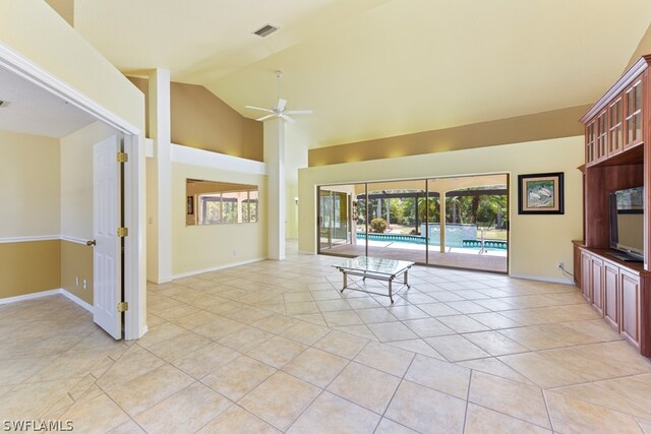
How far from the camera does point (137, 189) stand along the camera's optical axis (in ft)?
9.34

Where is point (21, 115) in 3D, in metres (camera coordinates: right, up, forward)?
(-3.60, 1.20, 3.19)

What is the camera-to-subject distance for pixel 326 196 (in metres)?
8.55

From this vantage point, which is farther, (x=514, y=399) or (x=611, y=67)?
(x=611, y=67)

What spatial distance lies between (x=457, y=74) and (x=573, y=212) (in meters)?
3.27

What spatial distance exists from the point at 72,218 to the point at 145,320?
7.07 feet

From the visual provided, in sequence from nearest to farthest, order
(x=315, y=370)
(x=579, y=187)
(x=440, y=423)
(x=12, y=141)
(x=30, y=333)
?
1. (x=440, y=423)
2. (x=315, y=370)
3. (x=30, y=333)
4. (x=12, y=141)
5. (x=579, y=187)

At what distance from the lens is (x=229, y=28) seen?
3855mm

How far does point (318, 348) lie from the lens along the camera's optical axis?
264 centimetres

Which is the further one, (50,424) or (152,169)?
(152,169)

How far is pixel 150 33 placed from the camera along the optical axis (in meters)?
3.79

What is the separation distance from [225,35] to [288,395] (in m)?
4.68

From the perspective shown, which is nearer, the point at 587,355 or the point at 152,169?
the point at 587,355

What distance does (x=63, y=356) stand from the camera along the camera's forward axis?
2.53m

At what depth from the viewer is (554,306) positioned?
147 inches

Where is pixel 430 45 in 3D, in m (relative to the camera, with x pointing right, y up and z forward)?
(1.78, 2.90, 4.54)

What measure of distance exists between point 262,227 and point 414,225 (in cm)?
459

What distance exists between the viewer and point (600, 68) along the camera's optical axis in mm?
4383

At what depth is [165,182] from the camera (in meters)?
5.12

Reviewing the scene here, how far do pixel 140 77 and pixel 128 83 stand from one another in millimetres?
3327

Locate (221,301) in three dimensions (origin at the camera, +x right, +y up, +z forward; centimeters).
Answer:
(-157, -128, 406)

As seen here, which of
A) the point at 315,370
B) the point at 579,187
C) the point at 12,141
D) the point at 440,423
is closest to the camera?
the point at 440,423

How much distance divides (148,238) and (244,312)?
2.95m
